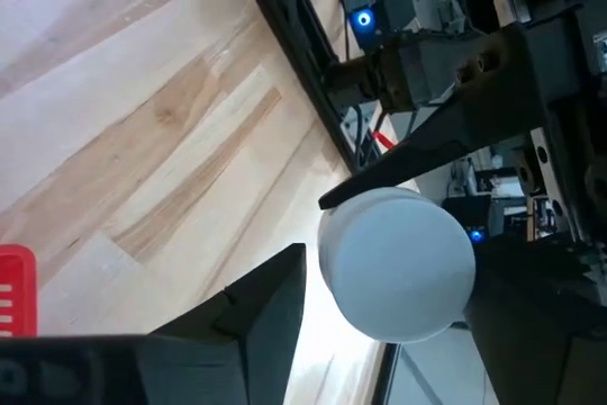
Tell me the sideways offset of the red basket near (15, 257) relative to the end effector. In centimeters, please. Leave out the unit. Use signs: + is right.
-16.1
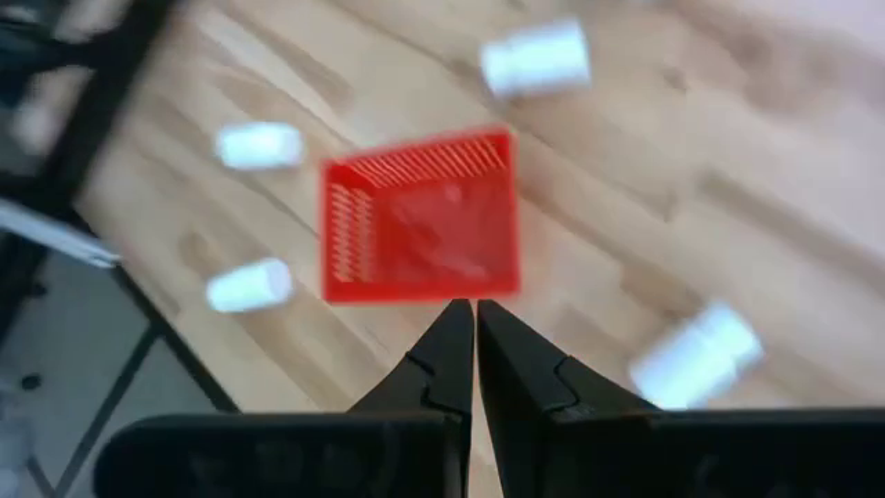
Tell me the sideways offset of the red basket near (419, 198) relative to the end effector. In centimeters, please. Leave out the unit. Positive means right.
-2.8
